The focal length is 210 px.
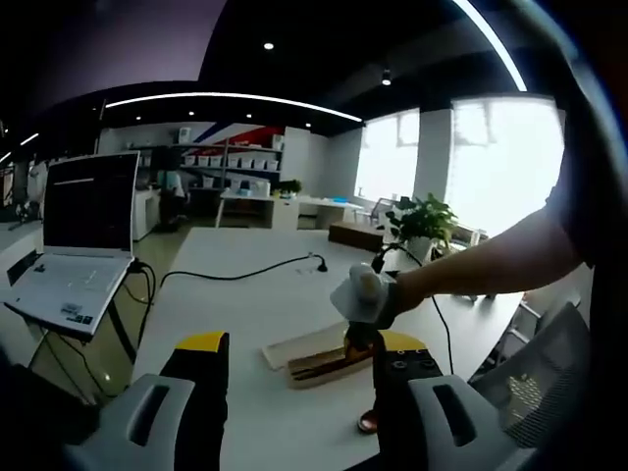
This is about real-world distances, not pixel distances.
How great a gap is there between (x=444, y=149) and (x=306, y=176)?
4.17 meters

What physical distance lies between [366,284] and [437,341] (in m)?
0.35

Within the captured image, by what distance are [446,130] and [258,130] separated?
16.181ft

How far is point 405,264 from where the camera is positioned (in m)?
0.92

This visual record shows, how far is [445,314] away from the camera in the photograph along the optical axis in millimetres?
509

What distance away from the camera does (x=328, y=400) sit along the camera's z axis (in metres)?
0.25

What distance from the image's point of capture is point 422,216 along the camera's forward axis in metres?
0.98

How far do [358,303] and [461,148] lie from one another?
3098 millimetres

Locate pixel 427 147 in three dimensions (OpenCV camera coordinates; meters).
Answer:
(1.875, -1.422, 2.636)

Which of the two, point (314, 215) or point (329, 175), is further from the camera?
point (329, 175)

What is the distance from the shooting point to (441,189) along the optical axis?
2486 mm

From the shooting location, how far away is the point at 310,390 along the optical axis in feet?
0.90

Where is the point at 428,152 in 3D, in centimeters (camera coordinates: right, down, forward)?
(187.6, -133.5, 263.3)

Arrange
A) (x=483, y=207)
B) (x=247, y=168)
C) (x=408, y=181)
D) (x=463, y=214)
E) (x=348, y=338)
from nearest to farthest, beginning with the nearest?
(x=348, y=338) < (x=483, y=207) < (x=463, y=214) < (x=408, y=181) < (x=247, y=168)

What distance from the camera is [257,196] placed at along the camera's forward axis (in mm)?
3211

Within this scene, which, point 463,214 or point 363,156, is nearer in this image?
point 463,214

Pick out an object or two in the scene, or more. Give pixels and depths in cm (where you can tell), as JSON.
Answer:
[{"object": "potted plant", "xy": [422, 221], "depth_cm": 98.0}, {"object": "laptop", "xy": [83, 235]}, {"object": "case", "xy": [309, 345], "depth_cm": 37.8}, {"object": "black cable", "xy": [233, 278]}]

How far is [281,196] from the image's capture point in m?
3.41
